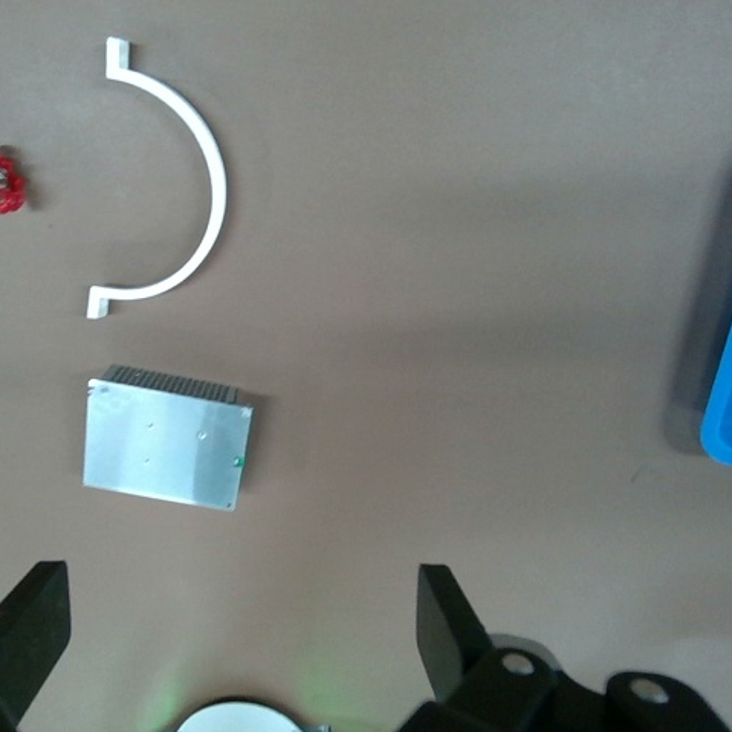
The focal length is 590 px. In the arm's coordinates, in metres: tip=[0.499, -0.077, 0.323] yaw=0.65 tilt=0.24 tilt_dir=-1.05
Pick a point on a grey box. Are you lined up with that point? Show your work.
Grey box: pixel (164, 434)
Where the gripper would land: (279, 315)
Error right in the picture ≈ -0.094 m
Error up in the picture ≈ -0.088 m
Picture right, in the arm's axes = (cos(yaw), sin(yaw)) = (cos(0.65), sin(0.65)) = (0.796, 0.605)
Picture up, in the arm's axes = (-sin(yaw), cos(yaw)) = (-0.605, 0.796)
Move = error right × picture right + error up × picture up = -0.094 × (0.796, 0.605) + (-0.088) × (-0.605, 0.796) = (-0.022, -0.127) m
Goal = tip + move = (0.499, -0.077) + (-0.022, -0.127) = (0.477, -0.204) m
Distance to move = √((-0.022)² + (-0.127)²) = 0.129 m
Lined up (within 0.02 m)? 0.129 ≥ 0.02, so no
